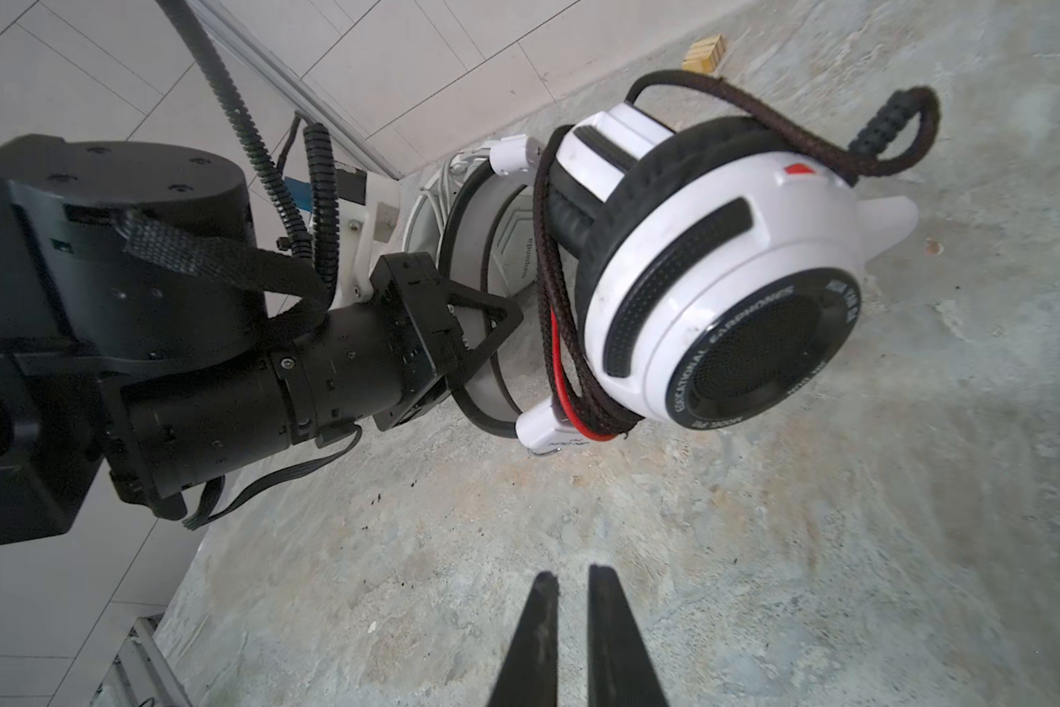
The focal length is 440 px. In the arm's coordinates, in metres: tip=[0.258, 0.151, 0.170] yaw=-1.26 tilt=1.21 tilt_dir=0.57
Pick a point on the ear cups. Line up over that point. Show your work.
Ear cups: pixel (717, 297)
Going straight down, the gripper lands at: (770, 655)
Error right in the picture ≈ 0.043 m (measured parallel to the ground, though from here the point appears left of the landing spot)
Error up in the picture ≈ 0.065 m
Picture right, in the arm's axes = (cos(yaw), sin(yaw)) = (cos(-1.26), sin(-1.26)) = (0.306, -0.952)
Picture up, in the arm's axes = (-sin(yaw), cos(yaw)) = (0.952, 0.306)
Move = error right * picture right + error up * picture up = 0.043 * (0.306, -0.952) + 0.065 * (0.952, 0.306) = (0.075, -0.021) m
Target = tip + move = (0.258, 0.151) + (0.075, -0.021) = (0.333, 0.130) m
Distance to move = sqrt(0.075^2 + (-0.021)^2) = 0.078 m
Lined up before the move (within 0.02 m)? 0.078 >= 0.02, so no
